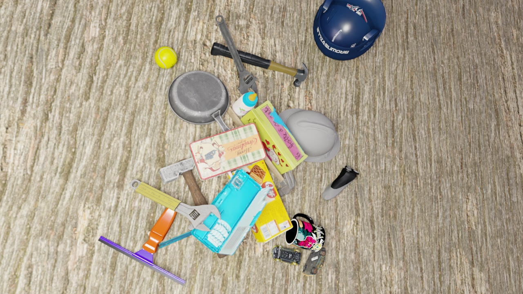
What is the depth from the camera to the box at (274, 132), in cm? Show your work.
Edges: (253, 108), (296, 167)
True size parallel to the image plane ≈ 22.8 cm
Size in pixels = √((296 − 253)² + (167 − 108)²) = 73 px
Focal length ≈ 370 px
Depth = focal length × true size ÷ size in pixels = 370 × 22.8 ÷ 73 = 115.6 cm
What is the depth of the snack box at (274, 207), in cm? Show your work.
Edges: (246, 166), (276, 237)
True size parallel to the image plane ≈ 23.3 cm
Size in pixels = √((276 − 246)² + (237 − 166)²) = 77 px
Depth = focal length × true size ÷ size in pixels = 370 × 23.3 ÷ 77 = 112.0 cm
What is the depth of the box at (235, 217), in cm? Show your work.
Edges: (255, 181), (208, 248)
True size parallel to the image plane ≈ 22.0 cm
Size in pixels = √((255 − 208)² + (248 − 181)²) = 82 px
Depth = focal length × true size ÷ size in pixels = 370 × 22.0 ÷ 82 = 99.3 cm
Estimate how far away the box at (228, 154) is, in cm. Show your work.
Edges: (194, 162), (260, 140)
True size parallel to the image plane ≈ 20.2 cm
Size in pixels = √((260 − 194)² + (162 − 140)²) = 70 px
Depth = focal length × true size ÷ size in pixels = 370 × 20.2 ÷ 70 = 106.8 cm
